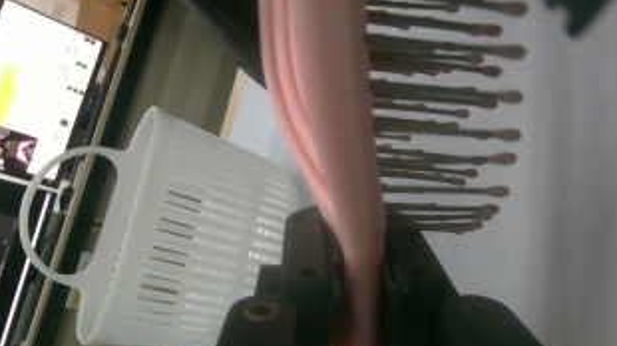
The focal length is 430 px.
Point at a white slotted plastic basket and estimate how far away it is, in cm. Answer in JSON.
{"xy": [204, 199], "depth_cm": 22.1}
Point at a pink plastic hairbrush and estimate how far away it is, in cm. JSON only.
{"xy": [355, 104], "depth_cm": 7.9}
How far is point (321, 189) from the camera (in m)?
0.084
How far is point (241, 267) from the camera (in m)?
0.229
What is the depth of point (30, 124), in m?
1.527
